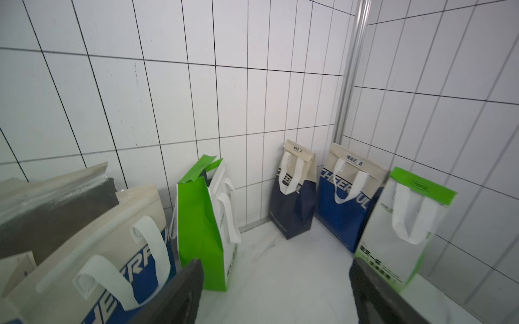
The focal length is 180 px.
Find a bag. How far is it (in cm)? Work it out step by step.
Location: (352, 179)
Endpoints: (329, 228), (361, 156)
Apparent size = sqrt((361 - 329)**2 + (228 - 156)**2) = 79 px
Actual size ~ 24.4 cm
Depth = focal length * actual size / apparent size = 180 * 24.4 / 79 = 55.6 cm
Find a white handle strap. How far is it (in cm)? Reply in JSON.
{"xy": [235, 236], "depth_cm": 37.9}
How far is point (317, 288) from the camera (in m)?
0.439
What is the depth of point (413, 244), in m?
0.392
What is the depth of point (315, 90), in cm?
58.6
